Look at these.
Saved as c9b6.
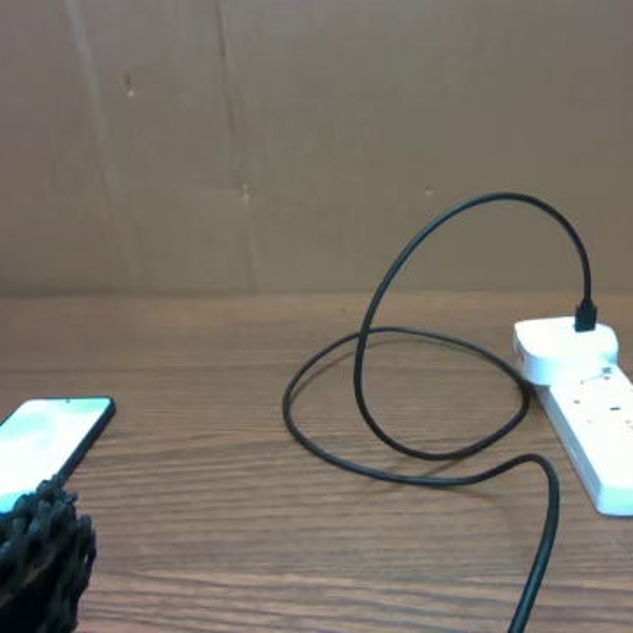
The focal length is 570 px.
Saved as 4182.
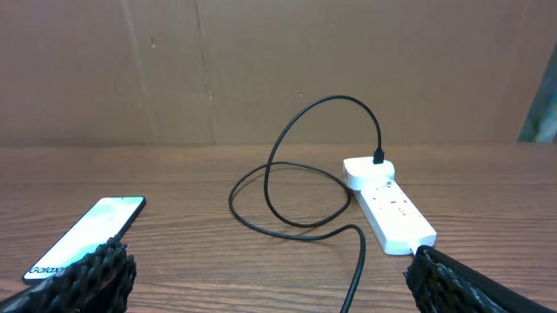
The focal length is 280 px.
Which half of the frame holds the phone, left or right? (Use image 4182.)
Left
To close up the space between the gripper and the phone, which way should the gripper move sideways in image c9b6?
Left
